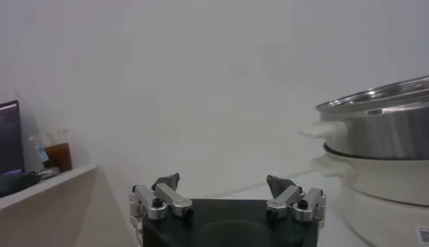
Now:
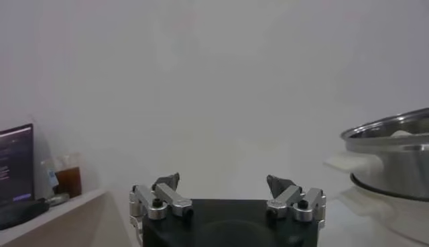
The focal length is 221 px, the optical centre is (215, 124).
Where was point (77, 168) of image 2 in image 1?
[66, 144]
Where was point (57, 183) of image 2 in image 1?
[47, 158]
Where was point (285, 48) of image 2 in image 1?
[271, 25]
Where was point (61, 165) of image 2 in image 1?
[50, 141]
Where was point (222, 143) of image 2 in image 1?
[208, 119]
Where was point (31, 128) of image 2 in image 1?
[16, 105]
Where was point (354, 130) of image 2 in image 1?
[330, 103]
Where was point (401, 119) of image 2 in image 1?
[373, 94]
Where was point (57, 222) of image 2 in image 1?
[49, 196]
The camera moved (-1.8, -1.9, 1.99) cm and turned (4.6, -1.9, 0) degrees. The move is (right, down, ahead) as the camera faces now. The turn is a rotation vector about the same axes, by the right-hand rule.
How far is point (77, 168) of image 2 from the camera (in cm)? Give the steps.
In image 1: (66, 144)
Lens distortion: small
Corrected for the turn = (66, 144) rotated by (-4.6, 1.9, 0) degrees = (75, 161)
Shift in y = 161 − 168 = -7 px, too small to triangulate
Depth ≈ 65.4 cm
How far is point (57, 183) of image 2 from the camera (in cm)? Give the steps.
In image 1: (47, 158)
Lens distortion: small
Corrected for the turn = (47, 158) rotated by (-4.6, 1.9, 0) degrees = (56, 175)
Shift in y = 175 − 183 = -8 px, too small to triangulate
Depth ≈ 61.0 cm
